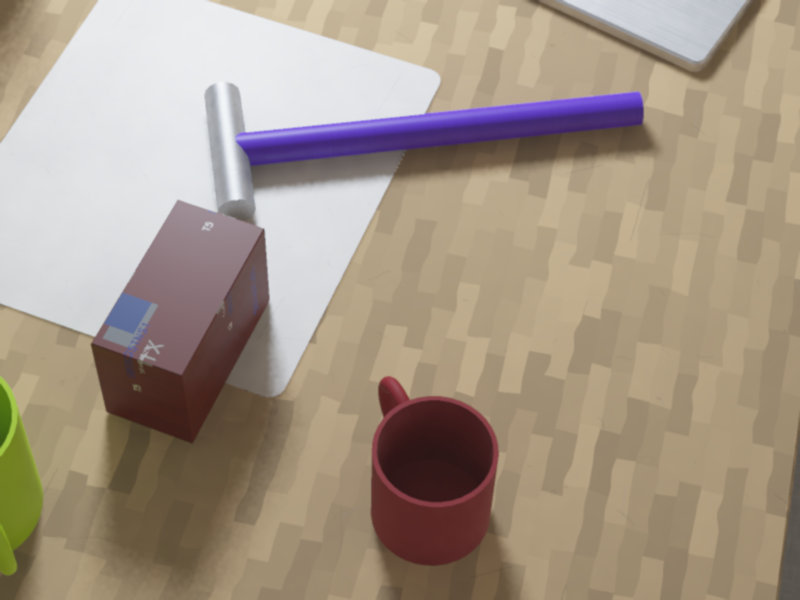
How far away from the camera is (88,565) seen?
3.496ft

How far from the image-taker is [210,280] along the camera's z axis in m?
1.088

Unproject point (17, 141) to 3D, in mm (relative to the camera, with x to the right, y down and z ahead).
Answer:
(-280, -116, 1256)

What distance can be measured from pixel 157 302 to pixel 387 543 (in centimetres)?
20.8

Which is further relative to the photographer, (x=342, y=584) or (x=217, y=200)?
(x=217, y=200)

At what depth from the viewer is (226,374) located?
1137 millimetres

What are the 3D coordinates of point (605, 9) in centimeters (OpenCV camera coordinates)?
(15.9, -22.5, 133.0)

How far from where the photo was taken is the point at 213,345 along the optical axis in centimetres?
108.8

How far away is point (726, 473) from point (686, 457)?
0.090 ft

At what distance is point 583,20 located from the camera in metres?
1.335

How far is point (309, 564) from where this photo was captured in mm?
1069

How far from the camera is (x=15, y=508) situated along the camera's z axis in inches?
41.00

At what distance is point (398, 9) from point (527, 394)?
361mm

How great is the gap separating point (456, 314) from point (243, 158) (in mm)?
191

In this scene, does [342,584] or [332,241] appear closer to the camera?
[342,584]

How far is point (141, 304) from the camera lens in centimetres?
107.6
